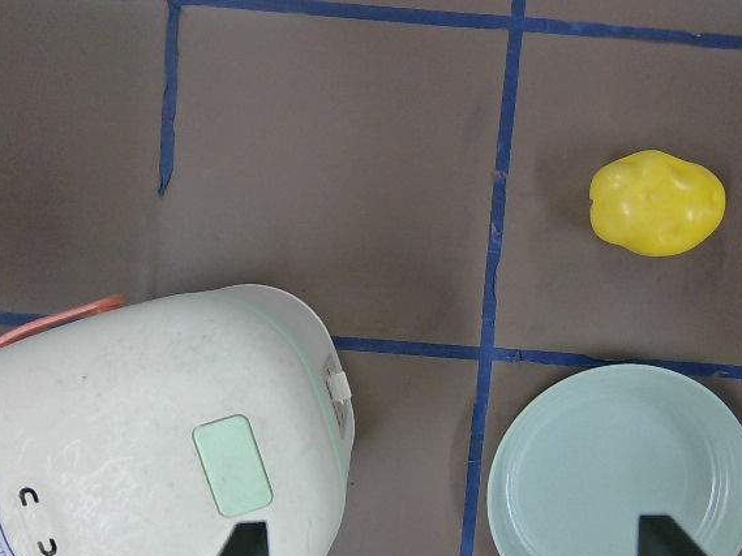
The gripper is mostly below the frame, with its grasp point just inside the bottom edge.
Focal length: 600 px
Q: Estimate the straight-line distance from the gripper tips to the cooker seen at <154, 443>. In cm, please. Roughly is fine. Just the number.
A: 17
